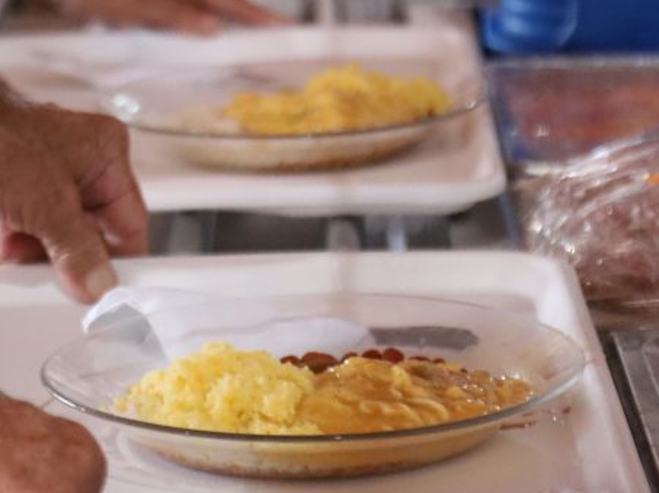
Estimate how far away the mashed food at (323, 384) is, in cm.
96.2
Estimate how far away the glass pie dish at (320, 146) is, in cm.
146.1
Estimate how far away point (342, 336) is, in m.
1.048
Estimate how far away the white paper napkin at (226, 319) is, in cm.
108.6
